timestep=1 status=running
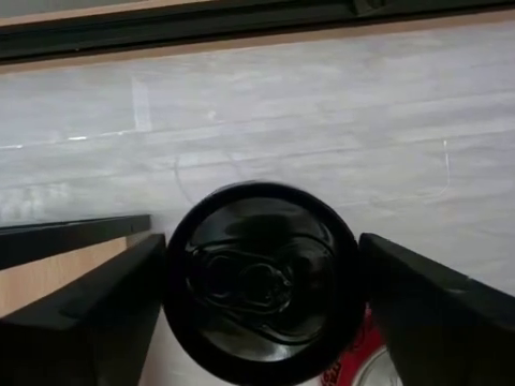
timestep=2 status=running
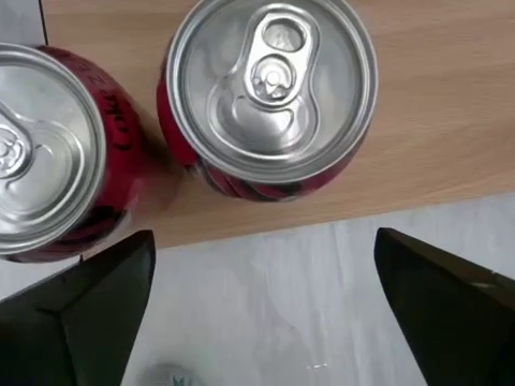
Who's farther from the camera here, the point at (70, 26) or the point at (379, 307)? the point at (379, 307)
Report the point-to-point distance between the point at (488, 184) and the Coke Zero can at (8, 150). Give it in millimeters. 251 mm
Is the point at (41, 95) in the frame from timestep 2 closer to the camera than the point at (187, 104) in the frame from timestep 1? yes
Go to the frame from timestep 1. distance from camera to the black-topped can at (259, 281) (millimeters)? 98 mm
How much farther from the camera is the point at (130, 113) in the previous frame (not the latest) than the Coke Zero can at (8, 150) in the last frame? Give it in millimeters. 171 mm
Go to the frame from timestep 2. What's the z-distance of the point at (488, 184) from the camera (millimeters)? 226 mm
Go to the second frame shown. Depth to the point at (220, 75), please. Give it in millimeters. 89 mm
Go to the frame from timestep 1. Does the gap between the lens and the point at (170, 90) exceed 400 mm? no
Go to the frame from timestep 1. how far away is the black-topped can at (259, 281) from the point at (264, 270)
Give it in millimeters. 3 mm
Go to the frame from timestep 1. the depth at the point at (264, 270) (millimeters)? 98 mm
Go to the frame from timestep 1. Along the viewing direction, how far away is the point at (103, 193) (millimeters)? 255 mm
